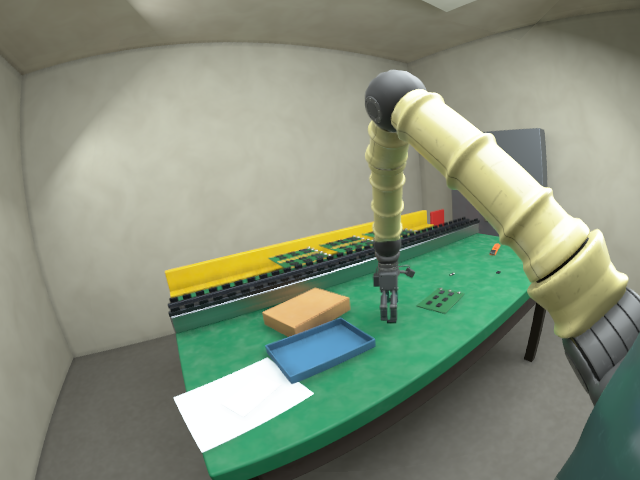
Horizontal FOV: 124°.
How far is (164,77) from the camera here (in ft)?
6.790

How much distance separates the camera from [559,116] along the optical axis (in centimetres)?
194.4

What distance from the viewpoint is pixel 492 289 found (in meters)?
1.024

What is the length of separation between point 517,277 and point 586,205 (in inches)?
73.23

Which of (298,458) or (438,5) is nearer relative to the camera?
(298,458)

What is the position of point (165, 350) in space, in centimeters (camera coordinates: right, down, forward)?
(-131.9, 94.3, 216.6)

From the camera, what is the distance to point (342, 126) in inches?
119.39

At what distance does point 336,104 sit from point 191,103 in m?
1.512

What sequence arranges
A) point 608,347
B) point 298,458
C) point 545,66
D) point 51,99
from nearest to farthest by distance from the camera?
point 608,347 → point 298,458 → point 51,99 → point 545,66

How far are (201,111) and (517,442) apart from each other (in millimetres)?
3197

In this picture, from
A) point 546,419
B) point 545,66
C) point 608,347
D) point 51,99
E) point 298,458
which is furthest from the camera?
point 545,66

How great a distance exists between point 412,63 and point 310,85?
5.230ft

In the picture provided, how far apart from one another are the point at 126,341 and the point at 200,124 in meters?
2.096

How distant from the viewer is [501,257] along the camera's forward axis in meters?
1.339

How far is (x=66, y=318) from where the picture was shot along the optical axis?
1902 mm

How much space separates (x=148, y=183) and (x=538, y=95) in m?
3.676

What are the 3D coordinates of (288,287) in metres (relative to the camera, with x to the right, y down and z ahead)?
(-0.127, 0.191, 1.174)

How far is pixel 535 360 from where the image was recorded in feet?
4.817

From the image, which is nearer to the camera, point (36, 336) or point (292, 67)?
point (36, 336)

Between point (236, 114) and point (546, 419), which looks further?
point (236, 114)

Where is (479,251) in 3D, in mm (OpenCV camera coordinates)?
(888, 64, 1481)

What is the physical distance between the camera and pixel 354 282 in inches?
51.49

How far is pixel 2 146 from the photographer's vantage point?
119.3 centimetres
